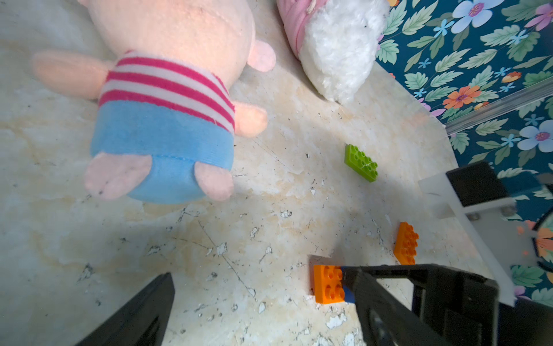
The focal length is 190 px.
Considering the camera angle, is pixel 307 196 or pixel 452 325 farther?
pixel 307 196

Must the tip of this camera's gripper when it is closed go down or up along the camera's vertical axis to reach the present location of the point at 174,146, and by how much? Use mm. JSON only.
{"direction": "up", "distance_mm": 65}

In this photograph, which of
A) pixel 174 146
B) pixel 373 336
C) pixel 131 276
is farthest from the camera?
pixel 131 276

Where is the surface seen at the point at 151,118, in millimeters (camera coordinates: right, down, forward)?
(-61, -27, 102)

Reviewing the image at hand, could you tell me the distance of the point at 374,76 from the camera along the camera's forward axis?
0.477m

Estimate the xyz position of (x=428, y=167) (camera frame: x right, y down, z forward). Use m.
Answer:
(0.408, -0.017, 0.484)

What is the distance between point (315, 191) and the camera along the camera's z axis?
24.4 centimetres

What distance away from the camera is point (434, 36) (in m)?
0.472

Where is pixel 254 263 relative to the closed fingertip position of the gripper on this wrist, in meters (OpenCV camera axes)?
(-0.011, 0.026, 0.080)

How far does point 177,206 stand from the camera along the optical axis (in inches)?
6.18

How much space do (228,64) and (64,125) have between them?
0.400 feet

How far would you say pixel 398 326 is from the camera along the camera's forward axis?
0.218 feet

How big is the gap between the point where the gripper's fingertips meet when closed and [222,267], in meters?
0.078

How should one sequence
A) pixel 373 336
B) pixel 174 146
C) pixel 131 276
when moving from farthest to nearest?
1. pixel 131 276
2. pixel 174 146
3. pixel 373 336

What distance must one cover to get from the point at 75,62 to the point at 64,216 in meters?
0.087

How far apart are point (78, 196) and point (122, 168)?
66 mm

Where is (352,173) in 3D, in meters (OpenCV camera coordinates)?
(0.133, -0.001, 0.298)

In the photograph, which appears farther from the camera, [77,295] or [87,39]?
[87,39]

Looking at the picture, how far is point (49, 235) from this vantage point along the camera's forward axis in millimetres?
116

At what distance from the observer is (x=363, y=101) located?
39.8 centimetres

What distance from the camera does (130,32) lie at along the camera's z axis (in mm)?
110

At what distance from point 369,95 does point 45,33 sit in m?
0.486

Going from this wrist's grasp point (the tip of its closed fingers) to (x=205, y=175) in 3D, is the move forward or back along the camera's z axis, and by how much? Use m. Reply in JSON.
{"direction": "forward", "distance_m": 0.017}

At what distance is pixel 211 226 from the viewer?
0.166 metres

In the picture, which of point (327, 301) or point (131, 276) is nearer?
point (131, 276)

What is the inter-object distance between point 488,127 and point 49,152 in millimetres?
1011

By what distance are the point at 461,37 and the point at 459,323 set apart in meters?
0.640
